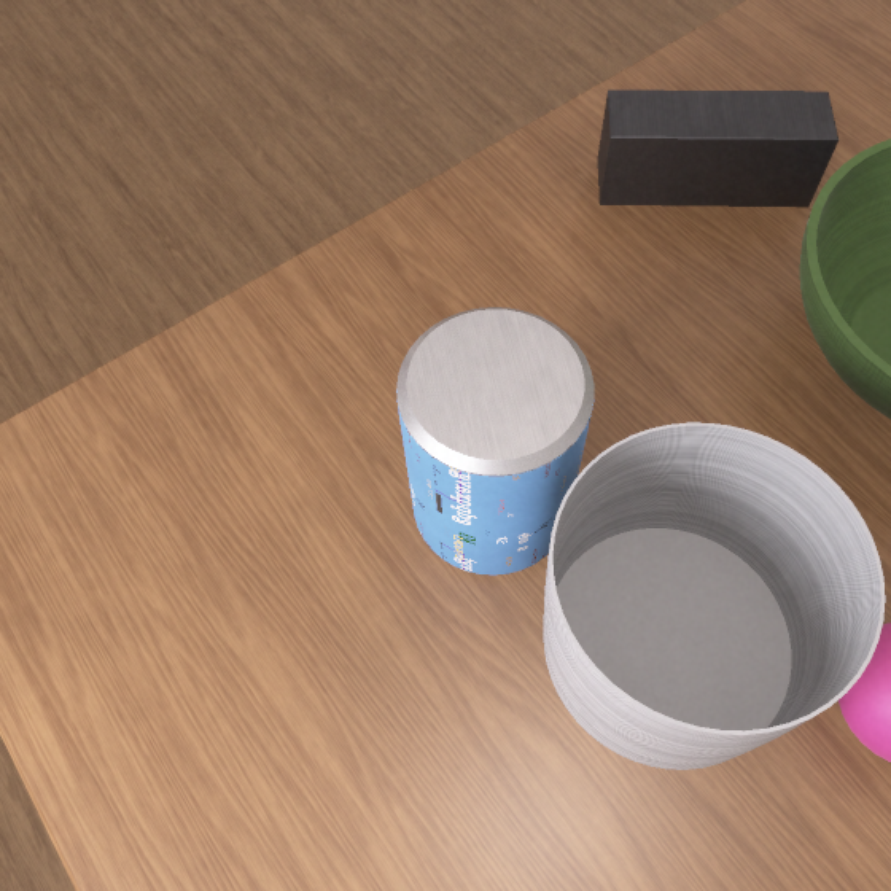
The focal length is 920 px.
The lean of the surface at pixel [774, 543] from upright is 3 degrees.
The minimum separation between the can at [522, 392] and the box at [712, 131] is 160 mm.
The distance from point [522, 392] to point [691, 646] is 146 mm.
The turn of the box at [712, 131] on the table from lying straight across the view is 3 degrees.
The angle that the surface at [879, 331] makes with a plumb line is 90 degrees.
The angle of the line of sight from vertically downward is 28 degrees.
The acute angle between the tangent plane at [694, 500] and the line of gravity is 3 degrees.
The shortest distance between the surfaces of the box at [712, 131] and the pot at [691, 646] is 196 mm.
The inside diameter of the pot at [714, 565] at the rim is 113 mm.
